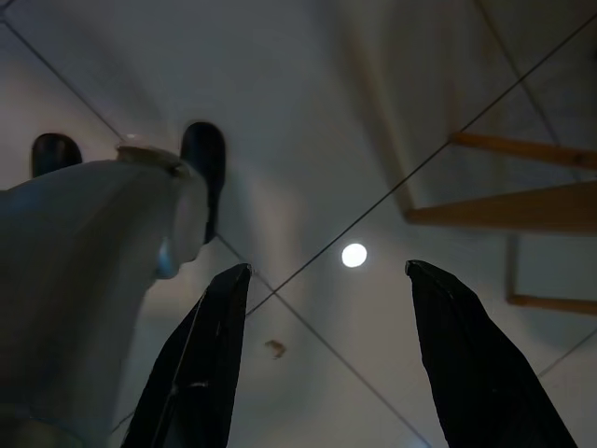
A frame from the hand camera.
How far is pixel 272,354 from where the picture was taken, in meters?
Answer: Roughly 0.723 m
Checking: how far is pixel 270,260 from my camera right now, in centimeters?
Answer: Roughly 68.9 cm
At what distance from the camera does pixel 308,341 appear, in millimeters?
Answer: Roughly 734 mm
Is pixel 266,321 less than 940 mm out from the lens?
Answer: Yes
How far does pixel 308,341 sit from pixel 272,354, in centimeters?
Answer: Roughly 7.2 cm
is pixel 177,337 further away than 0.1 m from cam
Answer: No
